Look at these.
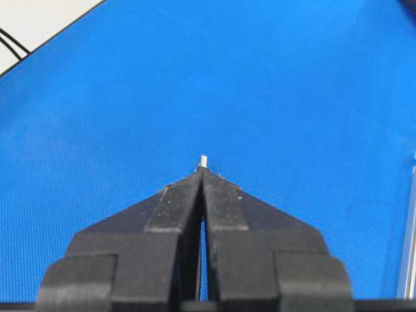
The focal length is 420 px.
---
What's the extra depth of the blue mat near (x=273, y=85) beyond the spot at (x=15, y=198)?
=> 10.4 centimetres
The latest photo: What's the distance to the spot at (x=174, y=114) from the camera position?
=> 29.6 centimetres
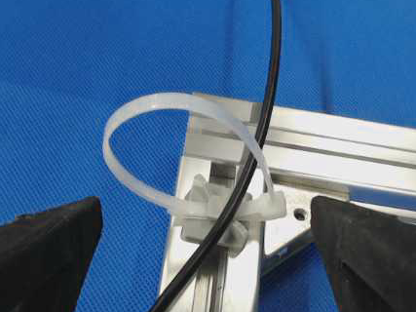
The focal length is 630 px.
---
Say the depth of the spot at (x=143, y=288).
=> 20.6 centimetres
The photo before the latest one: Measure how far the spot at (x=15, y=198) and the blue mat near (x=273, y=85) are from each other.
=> 20.7 centimetres
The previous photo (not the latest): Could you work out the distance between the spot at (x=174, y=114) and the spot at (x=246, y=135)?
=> 5.2 centimetres
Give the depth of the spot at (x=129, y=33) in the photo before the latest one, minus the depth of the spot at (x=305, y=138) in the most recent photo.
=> 12.9 centimetres
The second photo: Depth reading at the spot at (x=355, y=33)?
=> 28.8 centimetres
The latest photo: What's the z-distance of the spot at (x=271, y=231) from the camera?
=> 19.4 centimetres
